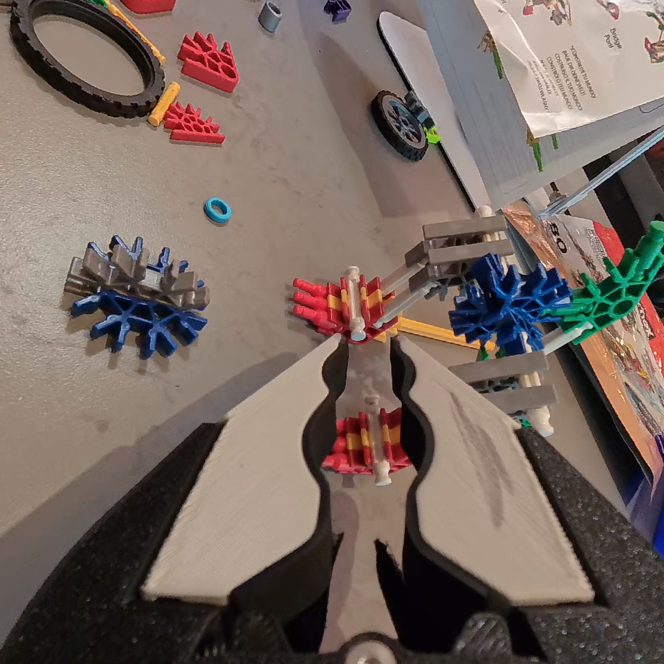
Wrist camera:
Input: I'd like the distance from the camera to the model @ (502, 306). Report lengths in inches.
Output: 5.1 inches
Input: Can you tell if the blue-and-grey connector @ (140, 300) is more than 9 inches away from the camera? Answer yes or no.
Output: no
Input: Under 3.2 inches from the camera, the tyre @ (86, 51)? Answer yes or no.
Output: no
Input: Is it point (32, 274) or point (11, 434) that's farther from the camera?
Output: point (32, 274)
Input: Would point (633, 436) be more than 23 inches from the camera in this shot? Answer yes or no.
Output: no
